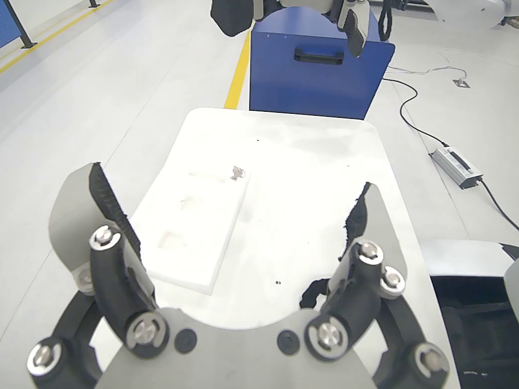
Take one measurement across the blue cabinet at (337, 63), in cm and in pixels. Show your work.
True size ≈ 40.8 cm
Endpoints: (250, 58), (387, 66)
Size in the image = √((387 - 250)² + (66 - 58)²) = 137 px
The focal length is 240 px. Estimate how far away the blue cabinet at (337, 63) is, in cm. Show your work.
Distance = focal length × true size / size in the image = 240 × 40.8 / 137 = 71.5 cm
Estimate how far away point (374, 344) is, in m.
0.373
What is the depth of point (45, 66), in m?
2.341
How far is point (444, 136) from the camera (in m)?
1.632
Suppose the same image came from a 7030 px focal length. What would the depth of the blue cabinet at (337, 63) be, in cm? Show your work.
Distance = focal length × true size / size in the image = 7030 × 40.8 / 137 = 2093.6 cm
